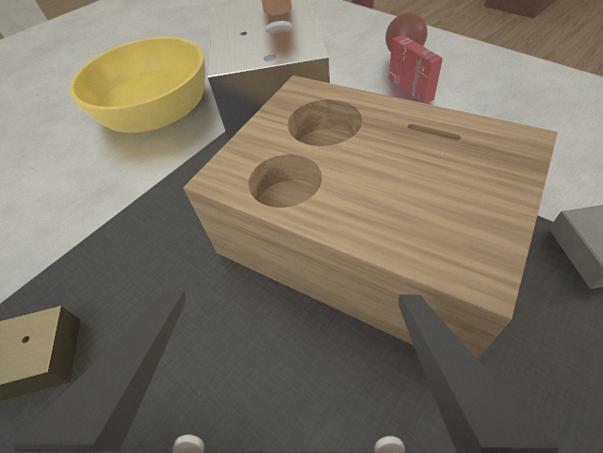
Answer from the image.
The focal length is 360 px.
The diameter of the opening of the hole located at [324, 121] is 0.044 m.
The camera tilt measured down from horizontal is 52 degrees.
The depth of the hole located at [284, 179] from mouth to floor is 0.020 m.
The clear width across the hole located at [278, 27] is 0.023 m.
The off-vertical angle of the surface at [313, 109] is 0 degrees.
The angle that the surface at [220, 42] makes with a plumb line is 90 degrees.
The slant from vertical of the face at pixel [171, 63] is 24 degrees.
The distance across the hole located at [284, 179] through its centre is 0.039 m.
